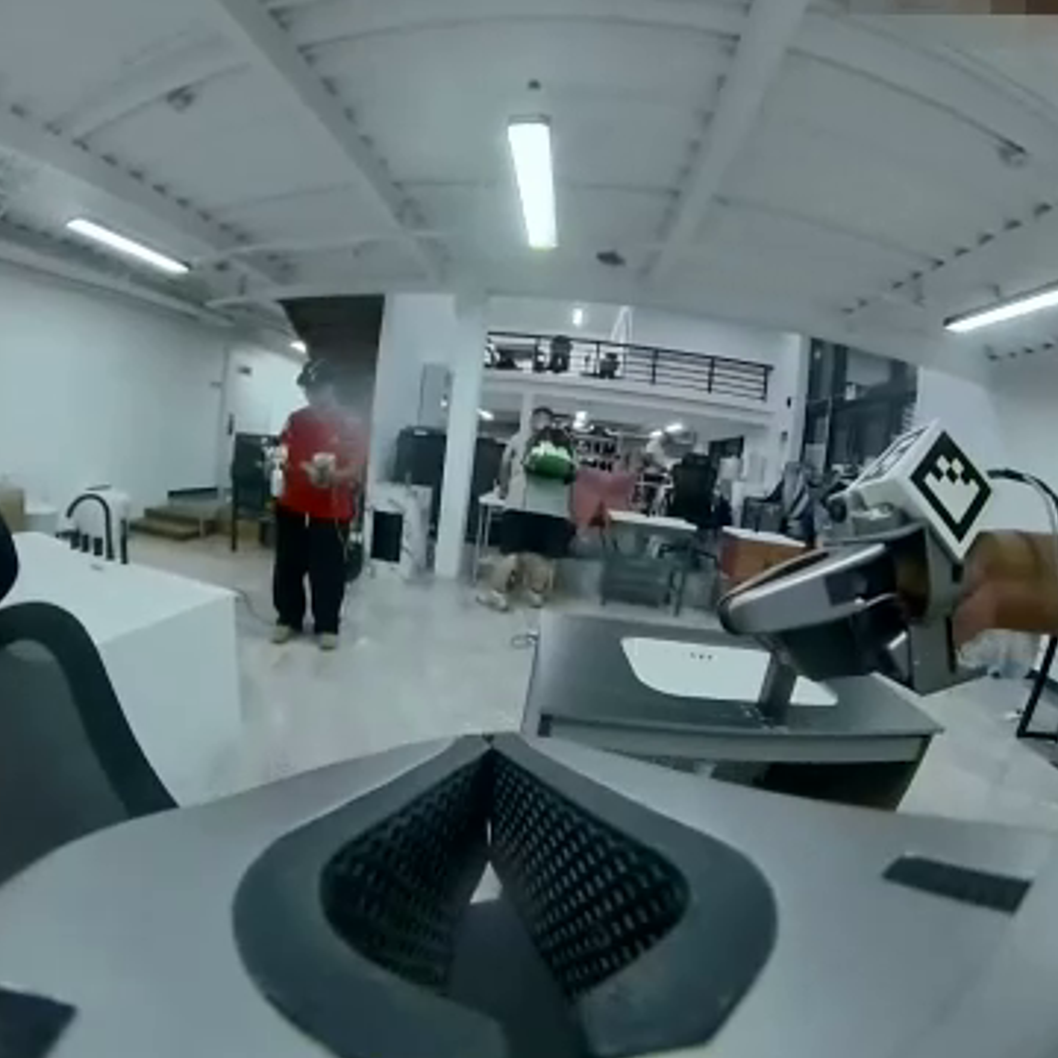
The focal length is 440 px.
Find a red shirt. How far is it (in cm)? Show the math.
Pixel: (315, 430)
Endpoints: (310, 516), (331, 412)
Size in the image = √((331 − 310)² + (516 − 412)²) = 106 px
Real size ≈ 54.9 cm
Distance = focal length × real size / size in the image = 440 × 54.9 / 106 = 227.9 cm
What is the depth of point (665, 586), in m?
3.942
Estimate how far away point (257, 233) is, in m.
3.228
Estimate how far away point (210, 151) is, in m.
2.048
